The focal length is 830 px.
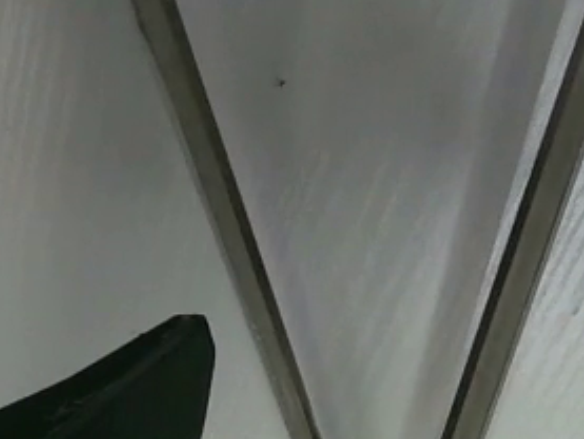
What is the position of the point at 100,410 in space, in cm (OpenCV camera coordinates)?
(-2.3, 2.4, 10.5)

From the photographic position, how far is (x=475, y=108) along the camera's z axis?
0.169m

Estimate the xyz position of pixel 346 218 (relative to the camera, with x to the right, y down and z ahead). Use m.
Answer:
(0.012, 0.000, 0.180)

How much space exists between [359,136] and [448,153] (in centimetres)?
1.9

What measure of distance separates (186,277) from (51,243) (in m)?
0.029

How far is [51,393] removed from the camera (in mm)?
112

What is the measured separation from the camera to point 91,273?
0.188 m

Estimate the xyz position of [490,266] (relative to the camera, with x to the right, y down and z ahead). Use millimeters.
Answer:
(45, 11, 184)

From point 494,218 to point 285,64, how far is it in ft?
0.185

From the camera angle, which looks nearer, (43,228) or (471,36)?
(471,36)

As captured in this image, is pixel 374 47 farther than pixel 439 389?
No

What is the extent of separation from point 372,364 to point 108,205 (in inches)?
2.75

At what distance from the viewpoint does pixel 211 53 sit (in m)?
0.168

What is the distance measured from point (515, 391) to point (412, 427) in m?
0.027

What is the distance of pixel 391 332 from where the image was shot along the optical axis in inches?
7.54

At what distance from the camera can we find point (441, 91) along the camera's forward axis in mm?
168

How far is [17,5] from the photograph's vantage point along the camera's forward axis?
0.166 metres

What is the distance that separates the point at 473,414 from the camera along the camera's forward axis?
20.0 cm

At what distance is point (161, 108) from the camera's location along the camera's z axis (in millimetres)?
173

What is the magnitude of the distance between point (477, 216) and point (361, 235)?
2.6cm
